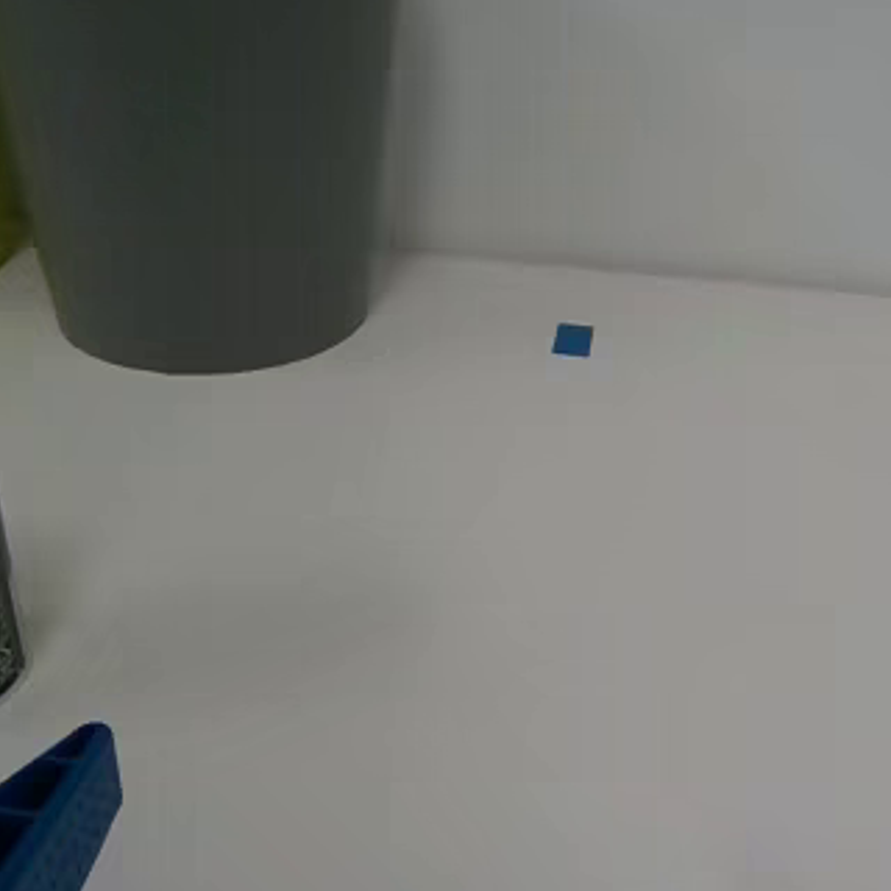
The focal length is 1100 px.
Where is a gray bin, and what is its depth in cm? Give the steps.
Location: (190, 82)
Edge pixels: (1, 87), (382, 110)
Span in pixels = √((382 − 1)² + (110 − 87)²) = 382 px
True span ≈ 16.2 cm
Distance from the camera = focal length × true span ÷ span in pixels = 1100 × 16.2 ÷ 382 = 46.6 cm
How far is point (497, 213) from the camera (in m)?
0.65
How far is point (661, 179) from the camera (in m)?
0.63
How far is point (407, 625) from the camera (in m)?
0.36
